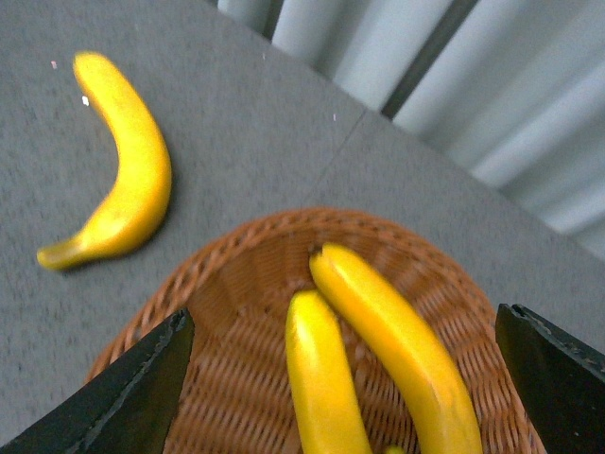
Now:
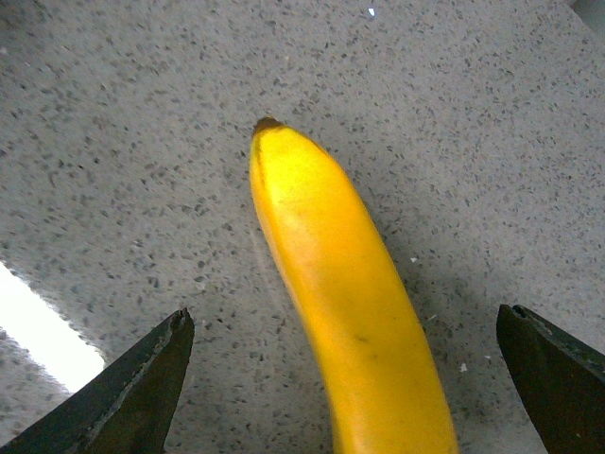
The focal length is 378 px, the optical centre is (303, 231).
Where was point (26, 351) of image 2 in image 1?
out of view
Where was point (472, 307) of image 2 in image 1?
[196, 130]
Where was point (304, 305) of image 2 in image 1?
[97, 100]
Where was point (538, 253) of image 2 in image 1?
[231, 113]
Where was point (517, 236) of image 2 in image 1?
[219, 106]
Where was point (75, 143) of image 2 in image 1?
out of view
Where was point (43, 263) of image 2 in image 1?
out of view
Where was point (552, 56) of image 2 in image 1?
[236, 44]
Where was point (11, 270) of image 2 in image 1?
out of view
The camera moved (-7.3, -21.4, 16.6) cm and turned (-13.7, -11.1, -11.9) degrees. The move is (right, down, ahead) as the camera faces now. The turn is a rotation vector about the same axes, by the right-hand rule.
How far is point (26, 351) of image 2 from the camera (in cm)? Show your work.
In image 1: out of view, so can't triangulate
Depth ≈ 11.7 cm
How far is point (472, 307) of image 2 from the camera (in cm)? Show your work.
In image 1: (196, 130)
Lens distortion: small
With the camera's turn undone = (196, 130) rotated by (13.7, 11.1, 11.9) degrees = (299, 15)
Disparity in y = 15 - 307 = -292 px
Pixels from centre = 15 - 231 = -216 px
Depth = (focal length * move down - pixels from centre * move ahead) / disparity = (378 * (-21.4) - (-216) * 16.6) / (-292) = (-8089.2 - (-3585.6)) / (-292) = -4503.6 / (-292) = 15.4 cm
